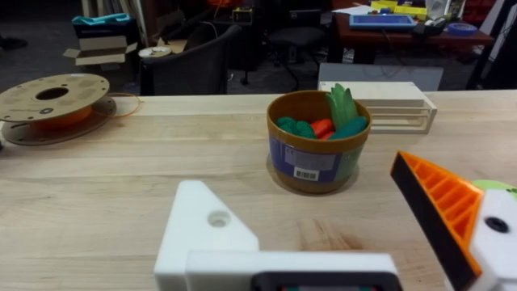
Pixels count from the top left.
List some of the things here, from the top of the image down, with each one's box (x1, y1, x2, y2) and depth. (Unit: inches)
1. black office chair: [260, 0, 326, 91], 107.1 in
2. teal cloth: [72, 13, 131, 26], 116.1 in
3. blue tray: [350, 15, 416, 31], 59.3 in
4. blue tape roll: [448, 23, 477, 36], 54.0 in
5. black office chair: [141, 25, 242, 95], 42.0 in
6. open cardboard box: [63, 36, 137, 65], 116.4 in
7. cardboard filament spool: [0, 74, 116, 146], 20.9 in
8. light green object: [326, 83, 358, 129], 16.0 in
9. brown plastic bucket: [267, 91, 372, 193], 14.6 in
10. green toy vegetable: [328, 116, 367, 140], 14.9 in
11. green toy vegetable: [276, 116, 317, 139], 15.5 in
12. light green object: [472, 179, 517, 199], 15.4 in

